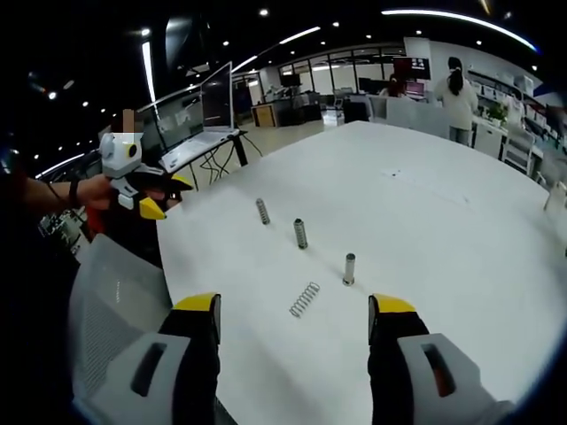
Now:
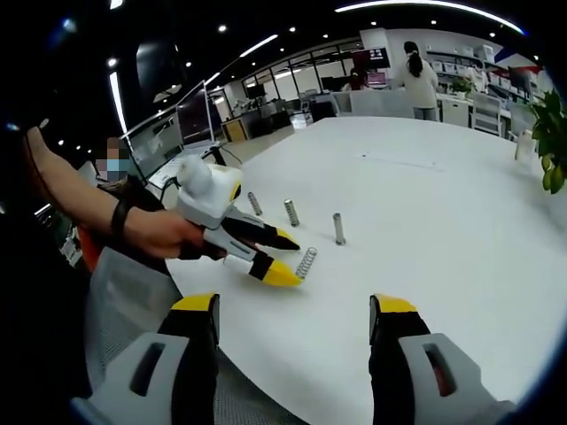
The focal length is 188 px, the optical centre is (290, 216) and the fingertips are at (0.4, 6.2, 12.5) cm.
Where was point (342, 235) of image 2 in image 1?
[352, 275]
